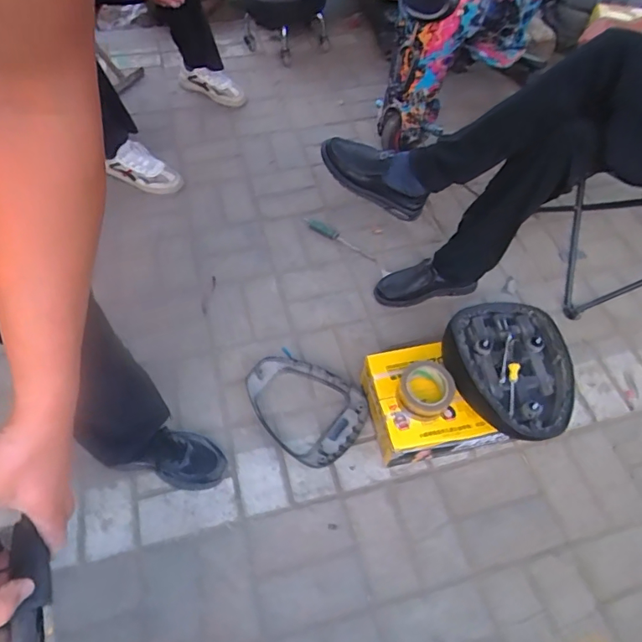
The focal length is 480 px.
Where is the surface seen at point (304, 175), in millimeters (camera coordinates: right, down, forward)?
(-49, -435, 1444)

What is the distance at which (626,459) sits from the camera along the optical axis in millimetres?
1000

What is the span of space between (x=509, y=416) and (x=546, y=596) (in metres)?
0.34

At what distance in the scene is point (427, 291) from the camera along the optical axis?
1140 millimetres

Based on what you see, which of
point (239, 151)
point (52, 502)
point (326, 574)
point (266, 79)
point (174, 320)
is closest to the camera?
point (52, 502)

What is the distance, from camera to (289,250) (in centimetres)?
129.4

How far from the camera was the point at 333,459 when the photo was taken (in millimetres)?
965

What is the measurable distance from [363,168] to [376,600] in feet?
2.78

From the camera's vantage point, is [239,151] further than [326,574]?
Yes

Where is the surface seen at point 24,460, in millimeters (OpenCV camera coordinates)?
(-227, 107, 370)

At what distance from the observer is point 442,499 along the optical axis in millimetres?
938

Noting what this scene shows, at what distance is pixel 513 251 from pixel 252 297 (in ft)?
2.43

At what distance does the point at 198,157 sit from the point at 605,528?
1411mm

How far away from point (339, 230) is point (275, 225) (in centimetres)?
18.3

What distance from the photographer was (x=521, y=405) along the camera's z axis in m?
0.86

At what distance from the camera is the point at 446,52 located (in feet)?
4.11

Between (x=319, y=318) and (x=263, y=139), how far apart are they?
716 millimetres

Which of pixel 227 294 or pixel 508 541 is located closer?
pixel 508 541

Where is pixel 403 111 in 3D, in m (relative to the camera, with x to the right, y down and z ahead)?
(0.236, -0.597, 1.376)

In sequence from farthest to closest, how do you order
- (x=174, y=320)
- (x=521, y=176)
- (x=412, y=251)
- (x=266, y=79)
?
1. (x=266, y=79)
2. (x=412, y=251)
3. (x=174, y=320)
4. (x=521, y=176)

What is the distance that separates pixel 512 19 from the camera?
63.27 inches

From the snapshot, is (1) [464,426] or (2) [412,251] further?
(2) [412,251]

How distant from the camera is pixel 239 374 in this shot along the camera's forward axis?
107.8cm
